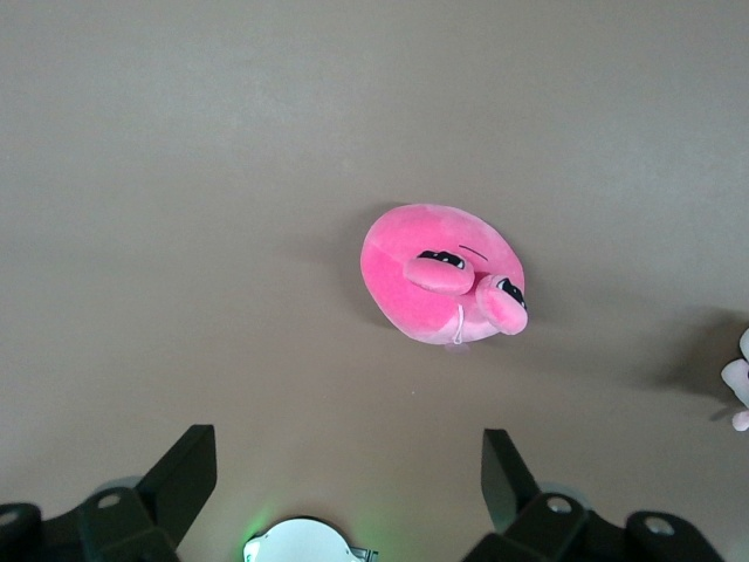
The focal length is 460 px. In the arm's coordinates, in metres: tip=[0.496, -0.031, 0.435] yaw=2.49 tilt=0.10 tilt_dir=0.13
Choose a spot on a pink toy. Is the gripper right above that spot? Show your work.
Pink toy: at (442, 274)
Where the gripper would land: (389, 295)
Error right in the picture ≈ 0.051 m
Error up in the picture ≈ 0.032 m
Picture right, in the arm's axes = (cos(yaw), sin(yaw)) = (cos(2.49), sin(2.49)) = (-0.795, 0.606)
Picture up, in the arm's axes = (-sin(yaw), cos(yaw)) = (-0.606, -0.795)
Move = error right × picture right + error up × picture up = 0.051 × (-0.795, 0.606) + 0.032 × (-0.606, -0.795) = (-0.060, 0.005) m
New position = tip + move = (0.496, -0.031) + (-0.060, 0.005) = (0.436, -0.026) m
Length of the move = √((-0.060)² + 0.005²) = 0.060 m
Lined up (within 0.02 m)? 0.060 ≥ 0.02, so no
